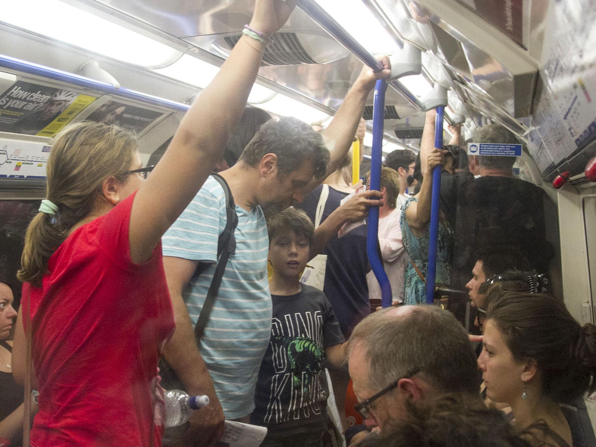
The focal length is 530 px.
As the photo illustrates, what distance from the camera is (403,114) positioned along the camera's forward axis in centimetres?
226

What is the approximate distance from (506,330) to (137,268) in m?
1.10

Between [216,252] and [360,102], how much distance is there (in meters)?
0.83

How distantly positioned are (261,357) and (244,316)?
6.4 inches

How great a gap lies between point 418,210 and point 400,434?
131 centimetres

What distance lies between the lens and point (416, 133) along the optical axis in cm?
254

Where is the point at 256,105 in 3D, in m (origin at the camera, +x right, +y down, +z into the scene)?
(-0.12, -0.35, 1.55)

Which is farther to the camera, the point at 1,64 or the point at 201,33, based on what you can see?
the point at 201,33

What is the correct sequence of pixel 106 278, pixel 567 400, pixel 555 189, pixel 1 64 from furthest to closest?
pixel 555 189 > pixel 567 400 > pixel 1 64 > pixel 106 278

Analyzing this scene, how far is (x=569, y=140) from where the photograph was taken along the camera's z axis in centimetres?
113

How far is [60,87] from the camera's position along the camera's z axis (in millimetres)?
1151

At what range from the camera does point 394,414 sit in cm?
103

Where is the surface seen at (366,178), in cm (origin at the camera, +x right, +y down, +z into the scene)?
(25, -16, 194)

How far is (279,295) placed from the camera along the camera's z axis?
1.50 metres

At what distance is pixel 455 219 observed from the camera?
1890 mm

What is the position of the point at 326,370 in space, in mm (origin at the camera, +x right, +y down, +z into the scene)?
(86, 447, 1608)

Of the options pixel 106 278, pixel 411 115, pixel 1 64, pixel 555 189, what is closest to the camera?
pixel 106 278

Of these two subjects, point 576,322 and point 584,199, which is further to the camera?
point 584,199

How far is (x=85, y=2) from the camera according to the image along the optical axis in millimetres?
1468

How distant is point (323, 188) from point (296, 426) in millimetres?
703

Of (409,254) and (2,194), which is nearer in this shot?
(2,194)

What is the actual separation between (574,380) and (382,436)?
3.02 feet

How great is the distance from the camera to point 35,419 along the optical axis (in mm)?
913
